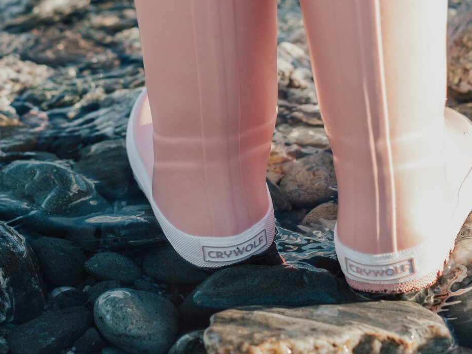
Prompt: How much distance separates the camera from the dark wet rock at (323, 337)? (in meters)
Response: Roughly 0.598 m

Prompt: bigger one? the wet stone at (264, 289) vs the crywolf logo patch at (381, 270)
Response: The wet stone

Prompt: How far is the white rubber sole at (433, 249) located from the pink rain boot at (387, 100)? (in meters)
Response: Roughly 0.099 m

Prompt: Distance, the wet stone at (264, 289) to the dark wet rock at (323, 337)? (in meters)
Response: Roughly 0.067 m

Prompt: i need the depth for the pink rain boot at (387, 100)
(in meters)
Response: Roughly 0.604 m

